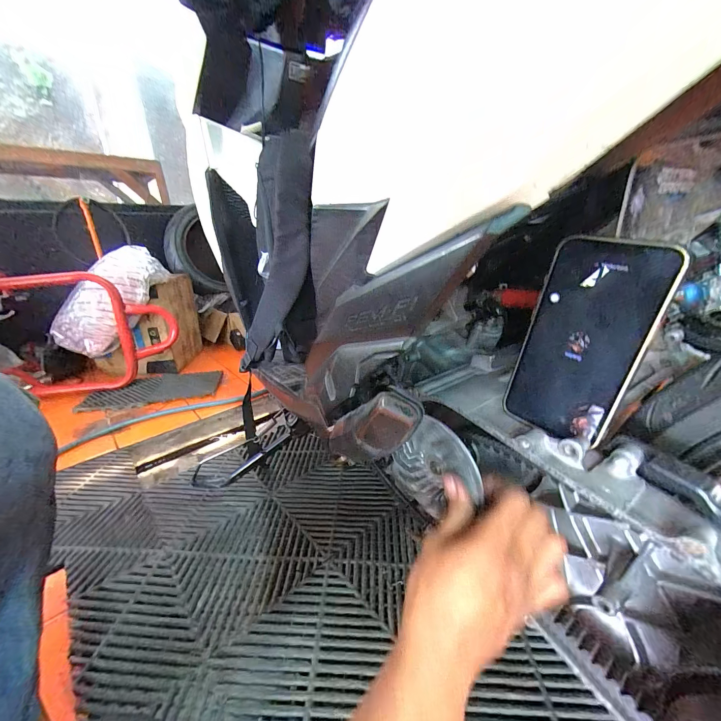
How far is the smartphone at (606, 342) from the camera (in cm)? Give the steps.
Edges: (644, 243), (548, 434)
Real size parallel to the image plane ≈ 15.6 cm
Size in the image = √((644 - 548)² + (434 - 243)²) = 214 px
Focal length ≈ 320 px
Depth = focal length × real size / size in the image = 320 × 15.6 / 214 = 23.3 cm
